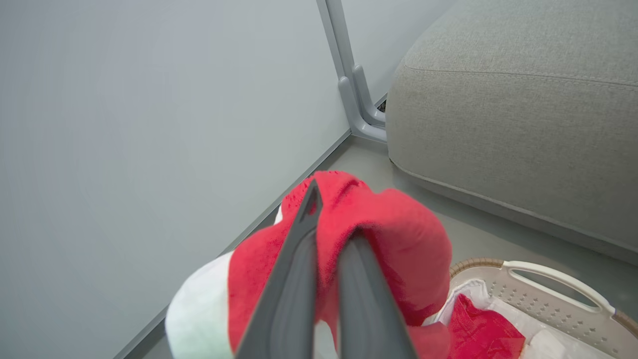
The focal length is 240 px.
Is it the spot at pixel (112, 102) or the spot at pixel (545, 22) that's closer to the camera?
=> spot at pixel (545, 22)
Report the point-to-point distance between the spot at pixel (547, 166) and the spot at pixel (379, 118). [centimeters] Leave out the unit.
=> 46.4
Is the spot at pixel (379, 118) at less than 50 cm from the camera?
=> No.
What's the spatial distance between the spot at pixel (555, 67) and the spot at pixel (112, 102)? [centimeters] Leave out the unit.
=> 61.8
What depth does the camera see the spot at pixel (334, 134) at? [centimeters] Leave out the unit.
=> 74.0
